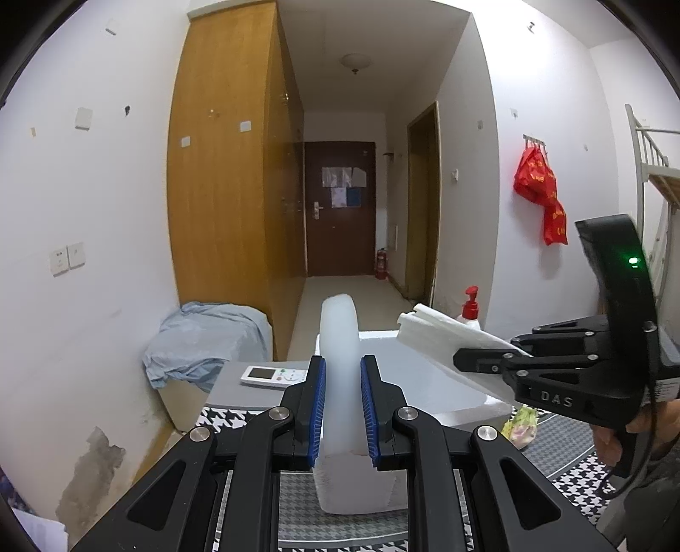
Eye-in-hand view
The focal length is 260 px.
1. Is the spot at (475, 413) or is the spot at (286, 289) the farther one from the camera?
spot at (286, 289)
2. Which is the more faraway one, the spot at (343, 191) or the spot at (170, 372)?
spot at (343, 191)
3. Does the camera see the spot at (245, 116) at a greater distance than the spot at (287, 153)?
no
4. how far apart the spot at (196, 347) and the spot at (343, 191)
I need it in centimetres.
319.0
5. distance from camera to the spot at (196, 347), in centimetres?
102.1
6. How much distance lies between the spot at (475, 413) and the spot at (245, 116), point to point, in centimetres?
148.5
